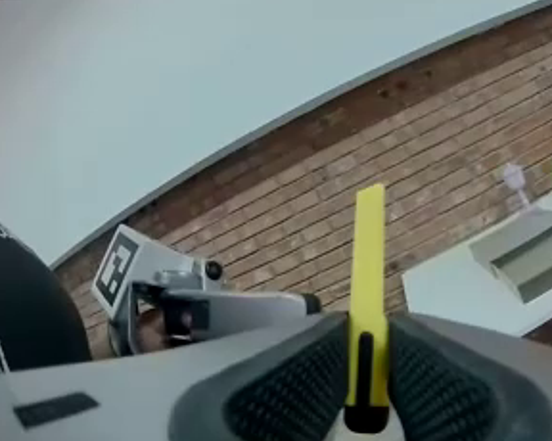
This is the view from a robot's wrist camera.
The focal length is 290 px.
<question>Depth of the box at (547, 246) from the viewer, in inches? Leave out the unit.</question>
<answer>17.1</answer>
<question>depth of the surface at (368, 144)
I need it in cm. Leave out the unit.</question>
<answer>96.1</answer>
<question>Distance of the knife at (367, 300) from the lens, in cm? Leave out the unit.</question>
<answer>11.4</answer>
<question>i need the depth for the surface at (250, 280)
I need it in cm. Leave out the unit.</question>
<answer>117.4</answer>
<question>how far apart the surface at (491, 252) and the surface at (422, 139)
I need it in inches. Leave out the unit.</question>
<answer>19.6</answer>
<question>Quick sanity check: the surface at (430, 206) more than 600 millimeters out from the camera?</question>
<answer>yes</answer>
